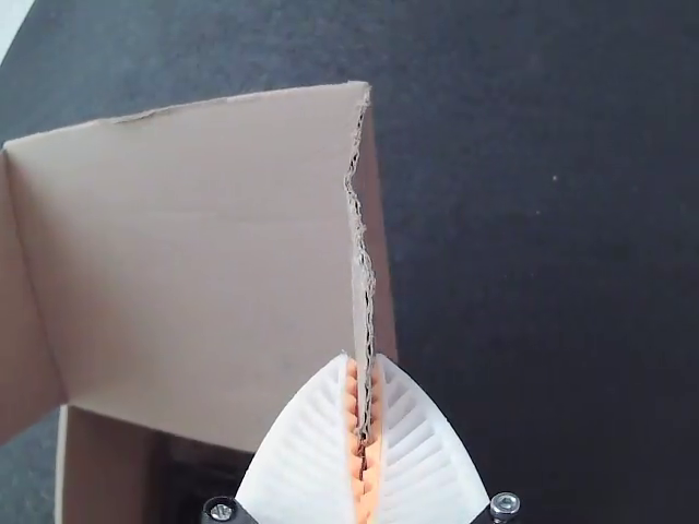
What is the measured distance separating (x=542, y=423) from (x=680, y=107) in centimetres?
18.4

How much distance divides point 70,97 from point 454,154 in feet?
1.124

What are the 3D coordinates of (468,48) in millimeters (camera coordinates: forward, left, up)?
(324, -64, 132)

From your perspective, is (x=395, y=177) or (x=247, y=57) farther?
(x=247, y=57)

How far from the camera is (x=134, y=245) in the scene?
19.8 centimetres

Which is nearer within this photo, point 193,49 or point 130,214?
point 130,214

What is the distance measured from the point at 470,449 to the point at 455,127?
168mm

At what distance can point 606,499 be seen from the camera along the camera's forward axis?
0.237 metres

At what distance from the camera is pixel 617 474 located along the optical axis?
9.39 inches

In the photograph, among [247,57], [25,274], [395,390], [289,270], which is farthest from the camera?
[247,57]

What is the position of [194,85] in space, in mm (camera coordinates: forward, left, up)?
(390, 114, 133)

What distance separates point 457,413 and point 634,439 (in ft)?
0.288

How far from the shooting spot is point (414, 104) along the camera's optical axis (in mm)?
326

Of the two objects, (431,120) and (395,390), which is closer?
(395,390)

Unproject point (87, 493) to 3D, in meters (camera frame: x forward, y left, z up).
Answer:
(0.242, 0.129, -0.105)

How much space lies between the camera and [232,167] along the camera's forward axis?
0.178 m

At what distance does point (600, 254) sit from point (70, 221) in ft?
0.773

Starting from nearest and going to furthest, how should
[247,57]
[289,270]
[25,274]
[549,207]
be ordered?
[289,270]
[25,274]
[549,207]
[247,57]

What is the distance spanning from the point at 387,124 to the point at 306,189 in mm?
169

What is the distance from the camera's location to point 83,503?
237 mm

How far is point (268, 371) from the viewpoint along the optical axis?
19.2cm

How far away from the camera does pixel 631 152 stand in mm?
275

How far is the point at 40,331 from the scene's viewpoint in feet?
0.737
